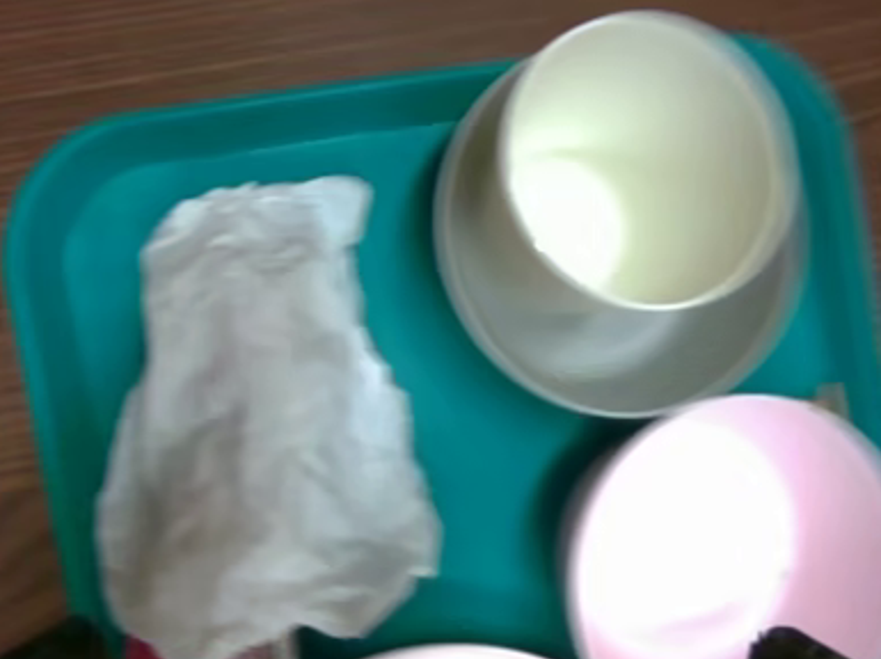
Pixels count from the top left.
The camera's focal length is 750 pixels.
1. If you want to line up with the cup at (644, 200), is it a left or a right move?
right
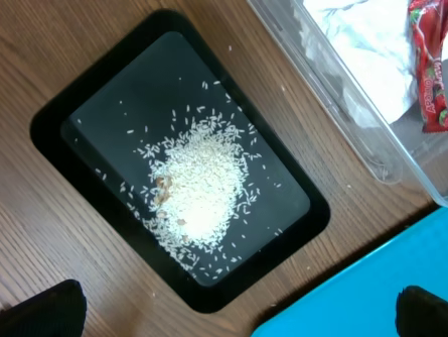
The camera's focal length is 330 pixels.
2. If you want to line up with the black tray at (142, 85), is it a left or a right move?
left
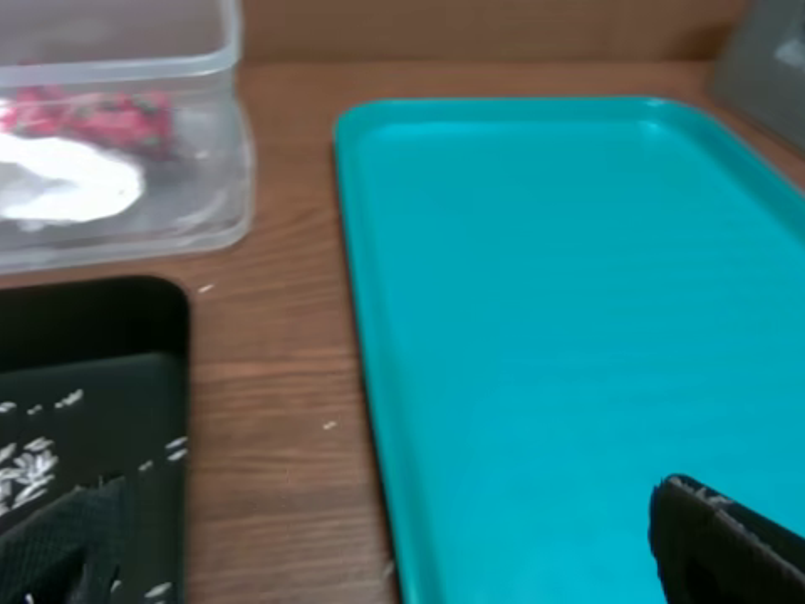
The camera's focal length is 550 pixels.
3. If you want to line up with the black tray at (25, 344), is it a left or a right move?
left
